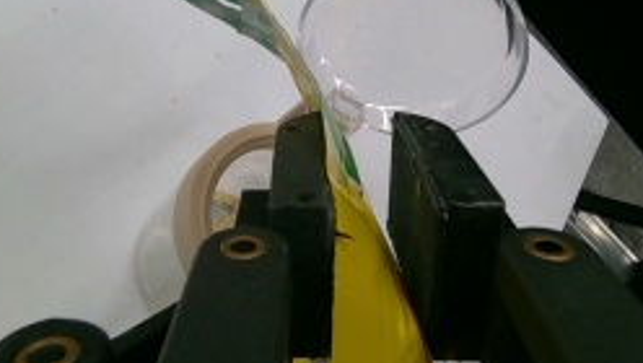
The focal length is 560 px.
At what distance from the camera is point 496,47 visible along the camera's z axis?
0.193 meters

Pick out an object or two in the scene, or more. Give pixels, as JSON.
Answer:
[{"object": "clear plastic cup", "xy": [416, 29]}]

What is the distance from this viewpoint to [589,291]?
68 millimetres

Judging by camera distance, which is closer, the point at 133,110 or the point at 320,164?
the point at 320,164

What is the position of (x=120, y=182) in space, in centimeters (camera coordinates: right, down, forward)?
(-10.1, 0.1, 28.0)

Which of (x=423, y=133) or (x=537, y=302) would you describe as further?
(x=423, y=133)

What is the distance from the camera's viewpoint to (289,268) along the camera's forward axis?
0.238 feet

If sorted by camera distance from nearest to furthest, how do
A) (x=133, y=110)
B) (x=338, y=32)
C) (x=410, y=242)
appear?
(x=410, y=242) < (x=338, y=32) < (x=133, y=110)

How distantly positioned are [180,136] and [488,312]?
246 millimetres

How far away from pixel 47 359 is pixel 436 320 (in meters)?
0.053

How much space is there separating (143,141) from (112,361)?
0.798ft

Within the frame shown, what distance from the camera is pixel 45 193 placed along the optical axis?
0.261 metres

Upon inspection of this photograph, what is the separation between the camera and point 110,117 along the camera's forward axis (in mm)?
287

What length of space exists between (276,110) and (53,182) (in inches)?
5.18

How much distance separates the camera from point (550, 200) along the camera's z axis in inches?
16.77

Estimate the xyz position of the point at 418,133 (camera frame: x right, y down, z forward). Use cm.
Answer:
(1.8, -0.9, 10.7)

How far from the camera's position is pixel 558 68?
0.480 metres

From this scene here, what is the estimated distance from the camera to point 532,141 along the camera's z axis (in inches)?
17.21
